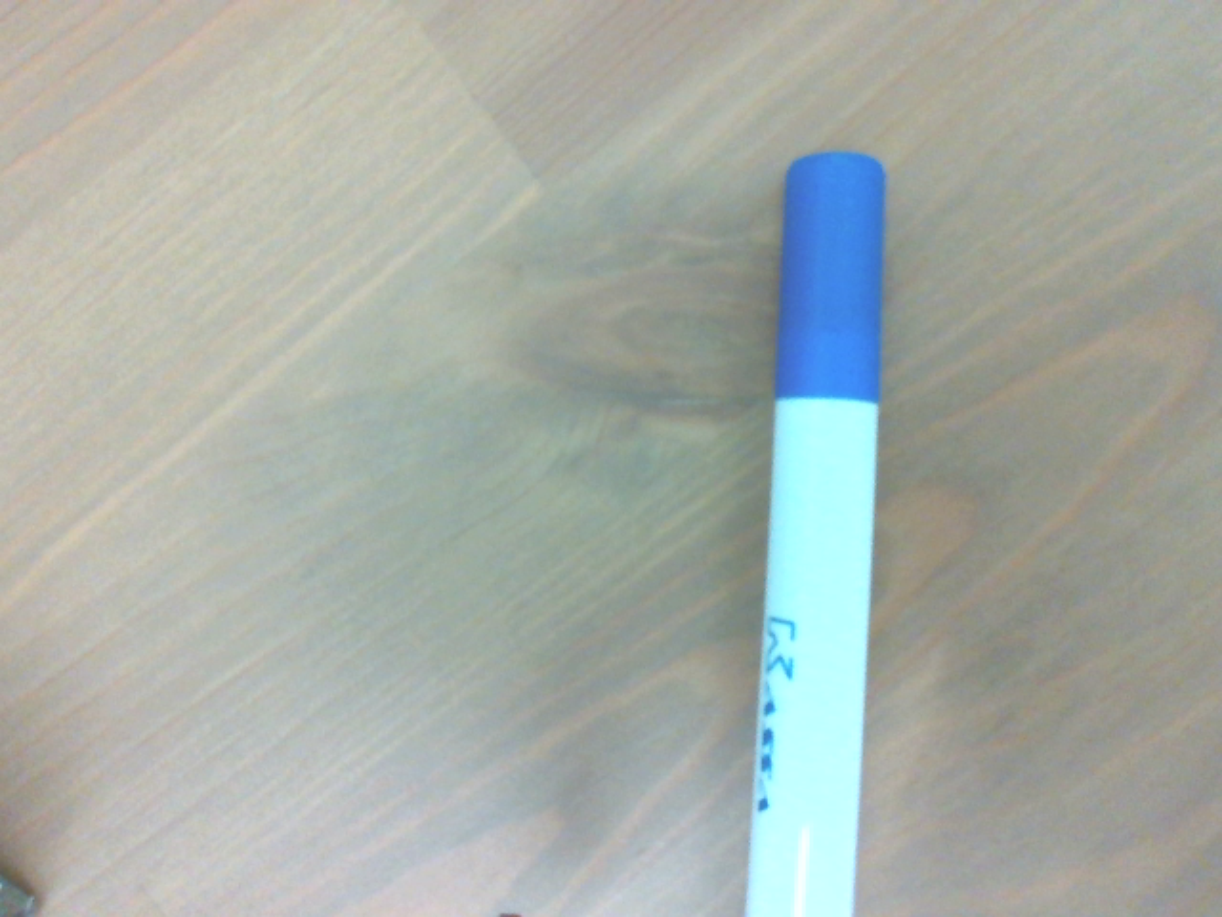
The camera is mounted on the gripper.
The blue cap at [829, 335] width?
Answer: 14 millimetres
